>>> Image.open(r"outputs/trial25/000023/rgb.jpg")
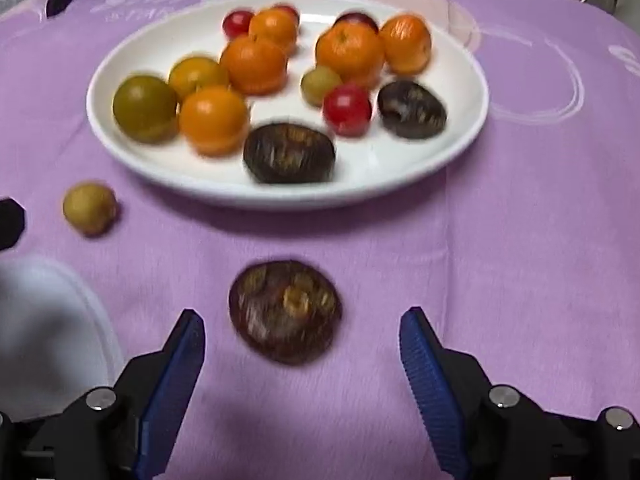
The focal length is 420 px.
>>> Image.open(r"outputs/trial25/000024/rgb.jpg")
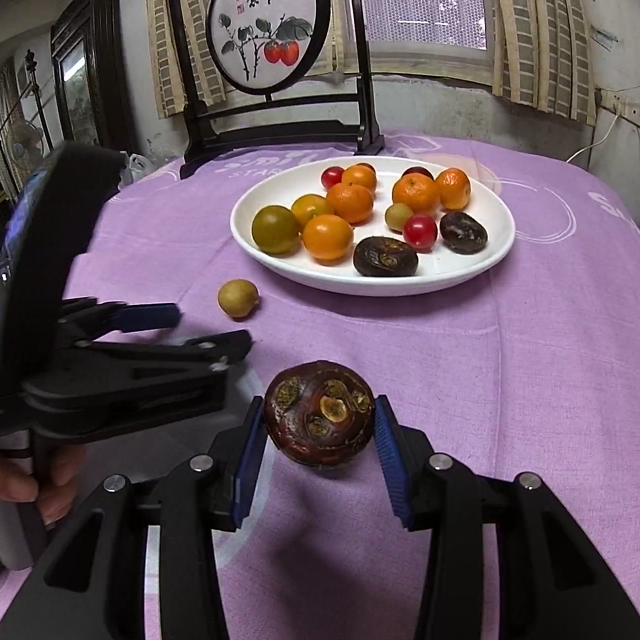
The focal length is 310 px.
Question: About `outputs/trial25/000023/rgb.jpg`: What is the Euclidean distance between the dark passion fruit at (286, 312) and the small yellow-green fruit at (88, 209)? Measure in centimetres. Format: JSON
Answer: {"estimate_cm": 11.1}

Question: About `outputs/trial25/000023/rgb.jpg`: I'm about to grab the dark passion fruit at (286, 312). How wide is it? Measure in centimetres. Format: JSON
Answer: {"estimate_cm": 4.3}

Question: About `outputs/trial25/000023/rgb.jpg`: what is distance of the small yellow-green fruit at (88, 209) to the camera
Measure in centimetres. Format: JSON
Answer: {"estimate_cm": 18.2}

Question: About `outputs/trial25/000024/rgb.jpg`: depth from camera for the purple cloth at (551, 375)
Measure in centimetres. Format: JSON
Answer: {"estimate_cm": 14.6}

